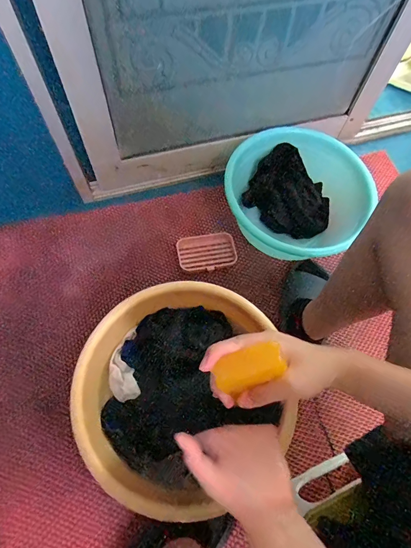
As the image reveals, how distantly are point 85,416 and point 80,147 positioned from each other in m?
0.507

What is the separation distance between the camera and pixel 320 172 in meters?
0.781

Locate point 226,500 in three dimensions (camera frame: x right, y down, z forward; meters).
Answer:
(0.018, 0.188, 0.277)

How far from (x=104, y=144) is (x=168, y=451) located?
1.971 ft

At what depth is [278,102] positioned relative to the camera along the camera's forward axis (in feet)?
2.610

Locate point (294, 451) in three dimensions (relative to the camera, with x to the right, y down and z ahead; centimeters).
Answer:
(17.1, 34.2, 64.2)

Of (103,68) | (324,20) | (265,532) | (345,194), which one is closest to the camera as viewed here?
(265,532)

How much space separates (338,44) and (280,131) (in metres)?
0.191

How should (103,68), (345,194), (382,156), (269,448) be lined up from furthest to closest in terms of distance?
(382,156)
(345,194)
(103,68)
(269,448)

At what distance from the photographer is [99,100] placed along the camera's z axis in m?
0.608

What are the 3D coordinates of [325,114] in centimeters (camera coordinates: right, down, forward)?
(29.4, -39.0, 81.8)

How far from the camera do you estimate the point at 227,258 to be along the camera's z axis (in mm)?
771

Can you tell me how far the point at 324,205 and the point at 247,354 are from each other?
0.638m

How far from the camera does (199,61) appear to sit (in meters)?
0.624

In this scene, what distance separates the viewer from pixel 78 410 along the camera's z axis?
1.726ft

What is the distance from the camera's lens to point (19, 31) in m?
0.471

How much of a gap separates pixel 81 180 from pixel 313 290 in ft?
1.851

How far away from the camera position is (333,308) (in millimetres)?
500

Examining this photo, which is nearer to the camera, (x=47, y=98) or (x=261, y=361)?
(x=261, y=361)

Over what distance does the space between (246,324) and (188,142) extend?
446mm

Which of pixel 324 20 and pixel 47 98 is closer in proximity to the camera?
pixel 47 98

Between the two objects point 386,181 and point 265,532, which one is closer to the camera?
point 265,532

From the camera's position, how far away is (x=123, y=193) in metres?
0.816
